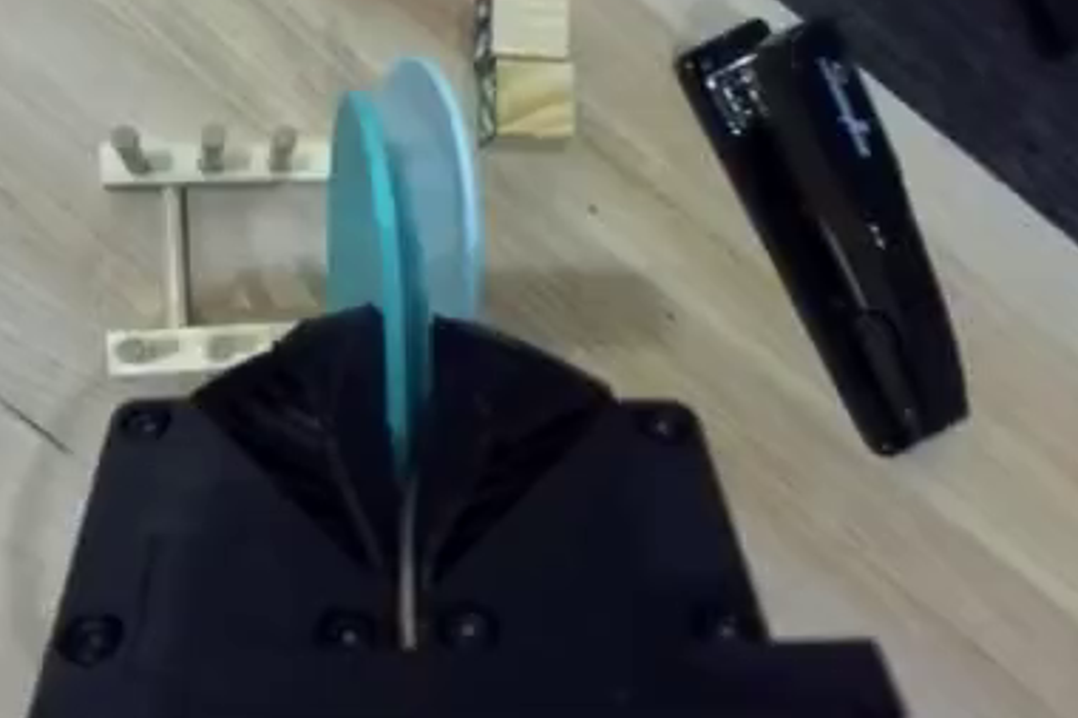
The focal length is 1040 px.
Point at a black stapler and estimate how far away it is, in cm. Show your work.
Pixel: (775, 89)
Edges: (743, 24), (947, 426)
Apparent size = sqrt((947 - 743)**2 + (426 - 24)**2) = 451 px
Real size ~ 17.6 cm
Distance = focal length * real size / apparent size = 1040 * 17.6 / 451 = 40.6 cm
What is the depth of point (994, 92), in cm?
143.9
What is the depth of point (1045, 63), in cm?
145.3
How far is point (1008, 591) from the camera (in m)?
0.435
